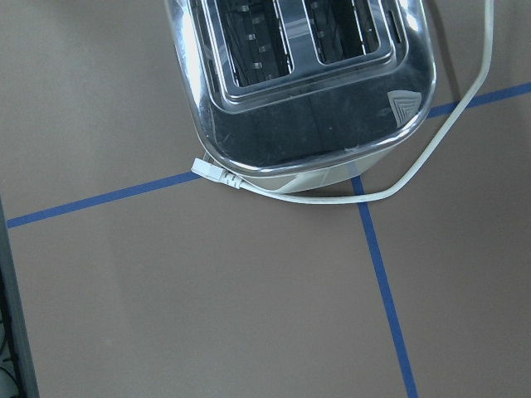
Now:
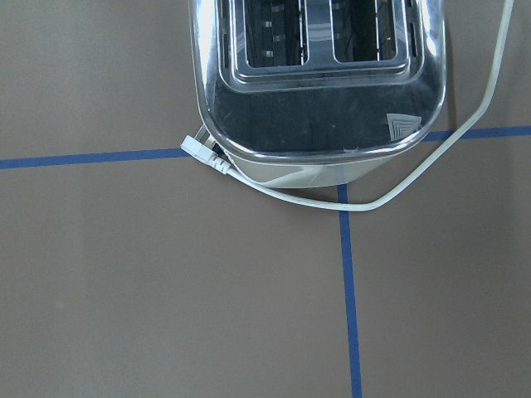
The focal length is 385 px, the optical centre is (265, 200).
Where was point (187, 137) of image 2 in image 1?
[196, 159]
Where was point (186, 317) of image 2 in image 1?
[227, 333]
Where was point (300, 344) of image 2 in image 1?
[343, 341]
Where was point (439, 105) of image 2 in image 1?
[432, 85]
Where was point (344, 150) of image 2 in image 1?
[345, 149]
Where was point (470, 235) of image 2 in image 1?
[496, 203]
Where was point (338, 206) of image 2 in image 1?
[355, 199]
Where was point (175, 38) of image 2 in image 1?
[167, 66]
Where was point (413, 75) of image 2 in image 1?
[400, 61]
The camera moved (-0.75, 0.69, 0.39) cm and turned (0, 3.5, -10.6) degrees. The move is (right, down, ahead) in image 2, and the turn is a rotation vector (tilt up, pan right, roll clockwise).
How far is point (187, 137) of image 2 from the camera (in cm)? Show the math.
In image 1: (196, 159)
Lens distortion: small
With the camera's turn undone = (196, 159) rotated by (0, -3.5, 10.6) degrees = (180, 144)
Shift in x = 180 − 187 = -7 px, too small to triangulate
Depth by eye ≈ 37.5 cm
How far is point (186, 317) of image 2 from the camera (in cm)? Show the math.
In image 1: (227, 333)
Lens distortion: small
With the camera's turn undone = (227, 333) rotated by (0, -3.5, 10.6) degrees = (179, 323)
Shift in x = 179 − 186 = -7 px, too small to triangulate
Depth by eye ≈ 39.2 cm
